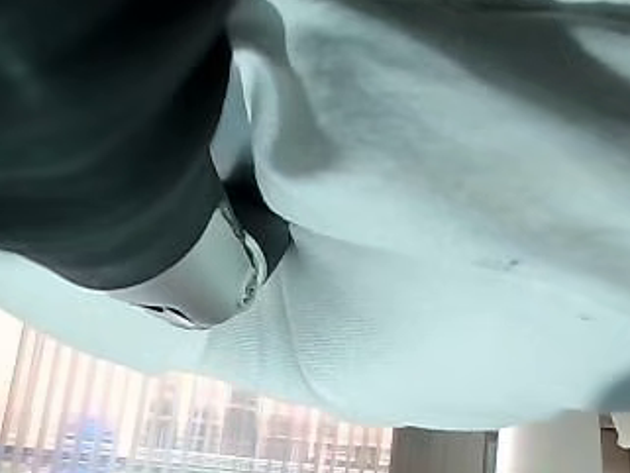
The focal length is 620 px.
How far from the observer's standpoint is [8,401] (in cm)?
166.4

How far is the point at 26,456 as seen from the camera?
1.654 m

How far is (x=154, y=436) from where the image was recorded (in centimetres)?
174.3

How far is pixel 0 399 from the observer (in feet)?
5.446

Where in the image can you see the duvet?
(495, 230)

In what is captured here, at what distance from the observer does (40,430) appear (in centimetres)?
167.2
